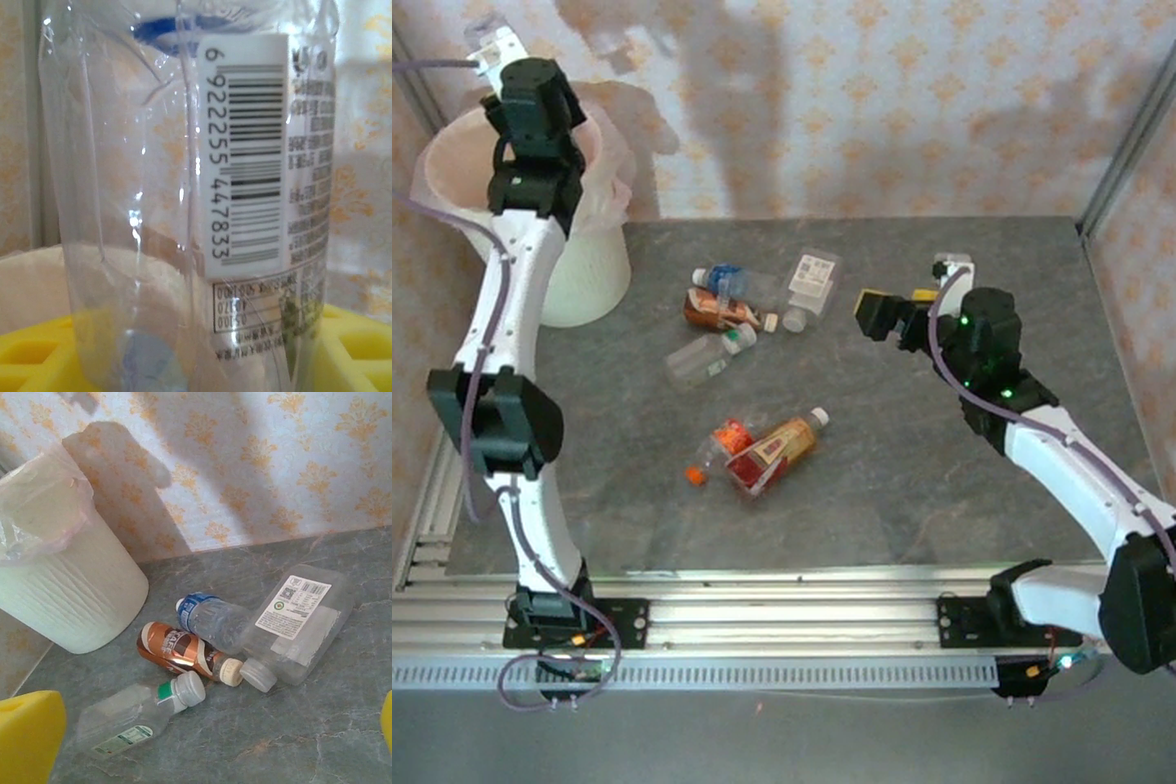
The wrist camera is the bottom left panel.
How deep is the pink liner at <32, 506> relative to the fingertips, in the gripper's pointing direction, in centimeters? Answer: roughly 36.6 cm
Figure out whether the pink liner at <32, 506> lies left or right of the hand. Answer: left
